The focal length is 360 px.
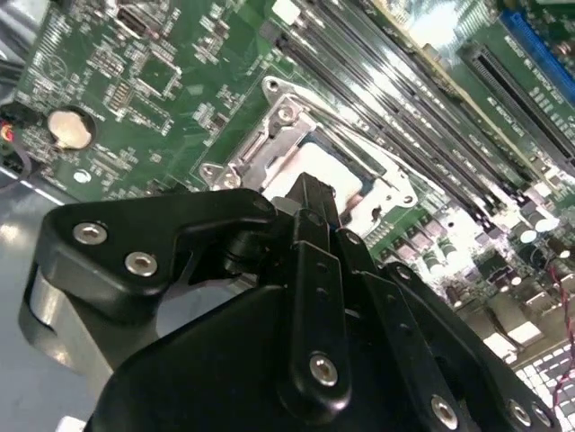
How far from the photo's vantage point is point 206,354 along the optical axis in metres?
0.06

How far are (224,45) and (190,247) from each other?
109mm

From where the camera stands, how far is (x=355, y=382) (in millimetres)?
72

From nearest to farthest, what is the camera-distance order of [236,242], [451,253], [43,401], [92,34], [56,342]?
[56,342]
[236,242]
[43,401]
[92,34]
[451,253]

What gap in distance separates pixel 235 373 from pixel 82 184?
177 mm

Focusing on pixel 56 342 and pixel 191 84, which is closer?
pixel 56 342

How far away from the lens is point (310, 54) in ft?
0.52

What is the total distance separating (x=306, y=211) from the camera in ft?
0.41

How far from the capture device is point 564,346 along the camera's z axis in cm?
19.9

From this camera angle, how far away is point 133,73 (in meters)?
0.17

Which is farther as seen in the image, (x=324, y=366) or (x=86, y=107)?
(x=86, y=107)

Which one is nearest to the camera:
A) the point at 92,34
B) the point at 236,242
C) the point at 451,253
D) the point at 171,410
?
the point at 171,410

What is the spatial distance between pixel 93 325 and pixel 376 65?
15.0 cm

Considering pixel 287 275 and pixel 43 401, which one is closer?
pixel 287 275

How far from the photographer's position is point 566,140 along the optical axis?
6.69 inches

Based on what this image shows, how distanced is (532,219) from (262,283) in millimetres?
172

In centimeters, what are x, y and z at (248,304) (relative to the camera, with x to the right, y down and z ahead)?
(-0.8, 2.0, 7.9)

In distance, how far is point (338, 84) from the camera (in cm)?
16.5

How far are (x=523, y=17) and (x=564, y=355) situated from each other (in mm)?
178

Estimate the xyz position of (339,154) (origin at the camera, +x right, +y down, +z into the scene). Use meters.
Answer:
(0.027, -0.031, 0.182)

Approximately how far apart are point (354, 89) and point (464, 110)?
2.15 inches

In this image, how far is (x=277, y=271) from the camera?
103 mm

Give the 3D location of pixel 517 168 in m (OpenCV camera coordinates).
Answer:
(0.119, -0.023, 0.181)
